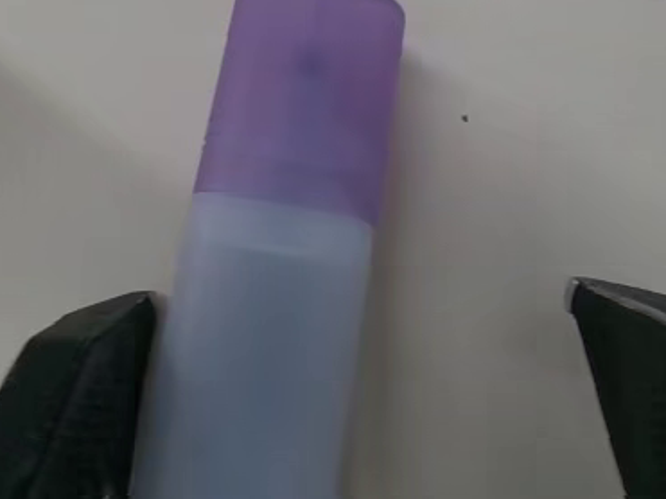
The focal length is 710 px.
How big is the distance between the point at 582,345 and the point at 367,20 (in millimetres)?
57

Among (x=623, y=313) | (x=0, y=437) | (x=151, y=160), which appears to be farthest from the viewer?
(x=151, y=160)

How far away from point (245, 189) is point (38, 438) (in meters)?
0.041

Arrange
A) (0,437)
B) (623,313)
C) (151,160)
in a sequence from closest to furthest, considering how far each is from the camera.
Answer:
(0,437)
(623,313)
(151,160)

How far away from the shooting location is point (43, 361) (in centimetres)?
7.2

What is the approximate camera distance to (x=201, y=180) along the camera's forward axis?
93 mm

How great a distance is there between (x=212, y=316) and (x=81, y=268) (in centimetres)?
2.8

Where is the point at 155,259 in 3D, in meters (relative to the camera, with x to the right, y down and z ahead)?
(-0.027, 0.002, 0.106)

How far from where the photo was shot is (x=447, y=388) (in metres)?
0.103

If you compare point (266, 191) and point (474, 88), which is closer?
point (266, 191)

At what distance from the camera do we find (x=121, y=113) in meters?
0.112

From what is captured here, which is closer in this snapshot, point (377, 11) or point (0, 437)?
point (0, 437)

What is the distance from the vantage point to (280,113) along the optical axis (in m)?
0.093

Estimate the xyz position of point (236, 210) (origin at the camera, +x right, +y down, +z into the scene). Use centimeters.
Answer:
(-1.2, -0.5, 9.0)

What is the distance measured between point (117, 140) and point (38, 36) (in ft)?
0.080

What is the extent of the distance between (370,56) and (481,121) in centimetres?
2.9

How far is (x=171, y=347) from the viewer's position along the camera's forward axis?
0.285 feet

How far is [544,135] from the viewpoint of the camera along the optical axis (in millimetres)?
120

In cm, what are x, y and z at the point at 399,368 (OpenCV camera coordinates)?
(1.0, 1.7, 10.4)

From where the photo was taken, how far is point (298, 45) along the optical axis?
96mm

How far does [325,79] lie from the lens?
0.311 ft

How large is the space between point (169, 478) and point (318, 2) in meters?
0.065

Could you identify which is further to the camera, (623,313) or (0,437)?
(623,313)
